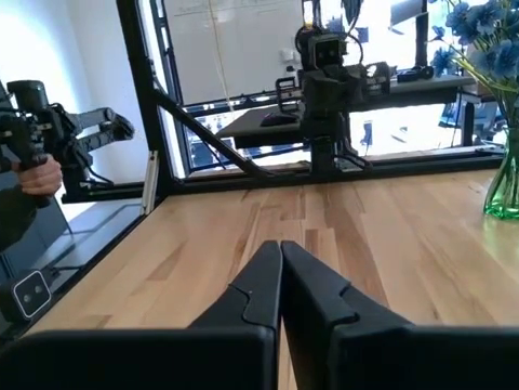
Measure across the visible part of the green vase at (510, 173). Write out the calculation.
Real size ~ 12.6 cm
Endpoints: (510, 129), (510, 219)
Size in the image = 219 - 129 = 90 px
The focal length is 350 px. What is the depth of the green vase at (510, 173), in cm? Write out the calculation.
Distance = focal length * real size / size in the image = 350 * 12.6 / 90 = 49.0 cm
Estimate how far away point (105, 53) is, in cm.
319.6
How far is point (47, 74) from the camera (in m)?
2.810
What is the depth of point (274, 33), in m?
2.916
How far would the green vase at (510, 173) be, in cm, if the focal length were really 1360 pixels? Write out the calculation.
Distance = focal length * real size / size in the image = 1360 * 12.6 / 90 = 190.4 cm
